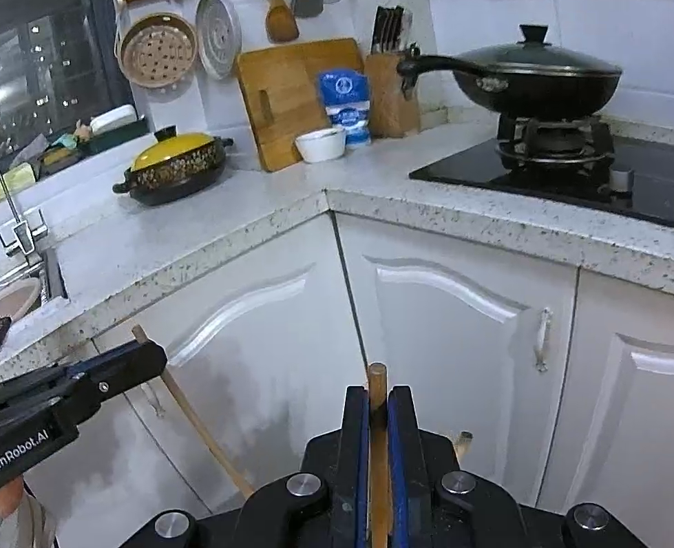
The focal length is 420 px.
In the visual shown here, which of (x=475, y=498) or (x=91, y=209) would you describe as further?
(x=91, y=209)

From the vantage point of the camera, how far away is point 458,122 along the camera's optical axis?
3.578ft

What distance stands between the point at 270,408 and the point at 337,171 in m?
0.47

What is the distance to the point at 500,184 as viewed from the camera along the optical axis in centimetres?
55.2

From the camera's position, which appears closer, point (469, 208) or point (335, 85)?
point (469, 208)

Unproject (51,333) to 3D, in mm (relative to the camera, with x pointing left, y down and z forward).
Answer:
(381, 73, 467)

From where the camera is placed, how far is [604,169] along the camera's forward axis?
0.56 metres

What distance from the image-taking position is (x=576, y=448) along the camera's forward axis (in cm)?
55.8

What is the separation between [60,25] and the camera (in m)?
0.91

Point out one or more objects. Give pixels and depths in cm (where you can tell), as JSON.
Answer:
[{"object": "darker chopstick", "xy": [378, 520]}, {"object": "tap", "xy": [19, 231], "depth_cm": 75.7}]

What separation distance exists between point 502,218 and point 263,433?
60.0cm

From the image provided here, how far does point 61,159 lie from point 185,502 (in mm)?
872

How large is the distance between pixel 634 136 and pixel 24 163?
1.46 metres

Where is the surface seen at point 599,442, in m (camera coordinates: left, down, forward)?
(-0.394, 0.253, 0.515)

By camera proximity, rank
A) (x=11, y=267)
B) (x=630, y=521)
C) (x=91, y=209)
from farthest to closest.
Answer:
(x=91, y=209), (x=11, y=267), (x=630, y=521)

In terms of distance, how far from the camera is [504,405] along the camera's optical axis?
65.0cm

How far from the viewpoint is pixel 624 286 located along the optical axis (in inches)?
15.82

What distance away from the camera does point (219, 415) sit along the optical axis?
2.334ft
